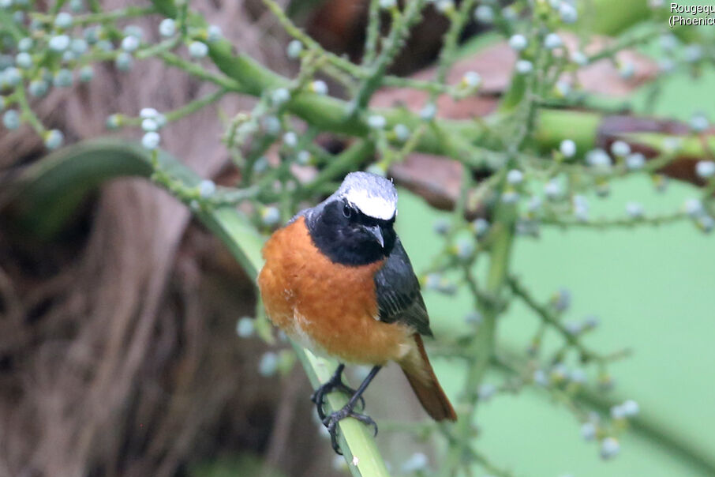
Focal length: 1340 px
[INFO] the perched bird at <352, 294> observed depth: 479 millimetres.
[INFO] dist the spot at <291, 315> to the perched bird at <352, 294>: 24 millimetres.
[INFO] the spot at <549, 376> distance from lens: 497 millimetres.
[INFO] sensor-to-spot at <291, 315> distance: 482 millimetres.
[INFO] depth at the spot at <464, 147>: 502 millimetres.
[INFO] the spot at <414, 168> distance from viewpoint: 553 millimetres.
